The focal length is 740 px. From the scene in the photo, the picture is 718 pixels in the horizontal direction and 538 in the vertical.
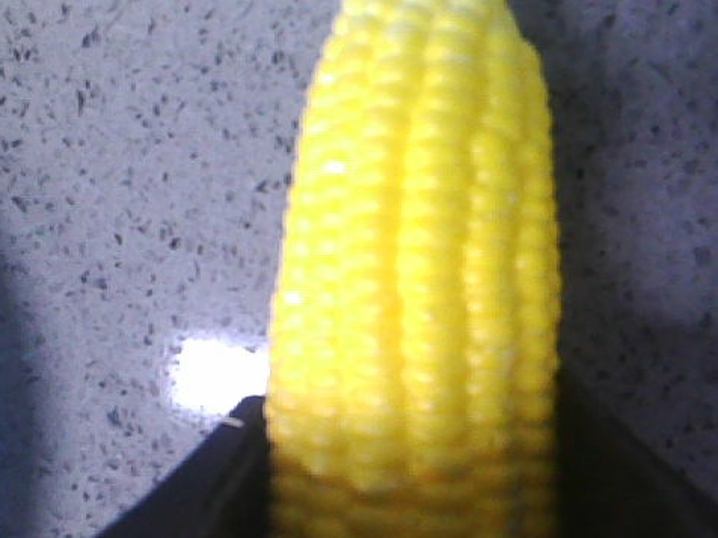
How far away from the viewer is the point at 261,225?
15.5cm

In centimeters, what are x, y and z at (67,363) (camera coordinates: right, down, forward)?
(-6.3, 2.0, 16.7)

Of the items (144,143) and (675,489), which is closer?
(675,489)

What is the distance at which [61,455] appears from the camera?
0.549 ft

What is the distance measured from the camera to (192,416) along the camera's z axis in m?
0.16

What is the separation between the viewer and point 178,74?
160 mm

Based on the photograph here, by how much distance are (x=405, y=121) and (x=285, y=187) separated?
5.8 cm

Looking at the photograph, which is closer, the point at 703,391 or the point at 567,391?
the point at 567,391

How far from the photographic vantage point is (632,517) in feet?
0.26

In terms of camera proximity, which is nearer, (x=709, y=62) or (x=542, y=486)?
(x=542, y=486)

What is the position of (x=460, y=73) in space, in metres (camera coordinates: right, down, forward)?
(0.014, -0.027, 0.101)

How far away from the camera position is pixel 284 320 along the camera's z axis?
0.335 ft

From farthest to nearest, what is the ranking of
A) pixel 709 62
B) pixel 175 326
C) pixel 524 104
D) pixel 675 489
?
1. pixel 175 326
2. pixel 709 62
3. pixel 524 104
4. pixel 675 489

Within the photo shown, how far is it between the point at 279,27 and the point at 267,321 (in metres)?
0.06

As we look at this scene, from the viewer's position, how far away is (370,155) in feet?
0.32

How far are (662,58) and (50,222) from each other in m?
0.13

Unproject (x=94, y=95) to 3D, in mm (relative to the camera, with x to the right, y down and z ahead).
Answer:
(-58, -38, 166)

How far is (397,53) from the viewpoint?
0.10 m

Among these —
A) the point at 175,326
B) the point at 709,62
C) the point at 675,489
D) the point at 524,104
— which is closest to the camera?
the point at 675,489

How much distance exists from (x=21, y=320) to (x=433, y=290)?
113 millimetres

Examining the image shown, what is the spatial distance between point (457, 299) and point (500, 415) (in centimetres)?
1.6

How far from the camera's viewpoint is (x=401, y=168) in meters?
0.10

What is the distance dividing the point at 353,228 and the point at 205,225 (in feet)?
0.23
